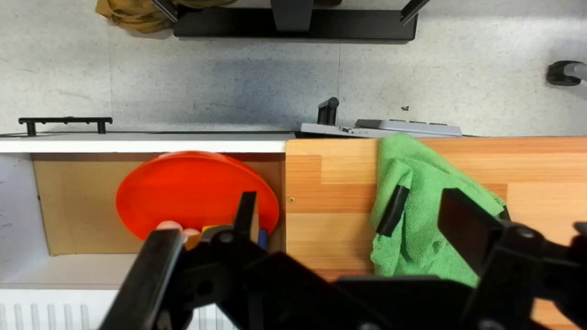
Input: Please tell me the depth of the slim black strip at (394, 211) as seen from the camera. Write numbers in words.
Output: Thirty-two centimetres.
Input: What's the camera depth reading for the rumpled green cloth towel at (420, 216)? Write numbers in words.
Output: Thirty-two centimetres.
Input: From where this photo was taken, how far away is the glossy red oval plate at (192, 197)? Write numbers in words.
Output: Forty-one centimetres.
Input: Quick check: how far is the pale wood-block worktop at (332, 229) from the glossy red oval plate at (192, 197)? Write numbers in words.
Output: Seventeen centimetres.
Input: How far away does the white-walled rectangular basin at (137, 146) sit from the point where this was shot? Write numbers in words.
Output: Thirty-seven centimetres.
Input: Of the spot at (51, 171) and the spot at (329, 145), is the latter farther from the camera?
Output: Nope.
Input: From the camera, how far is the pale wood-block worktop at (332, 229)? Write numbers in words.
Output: Thirty-six centimetres.
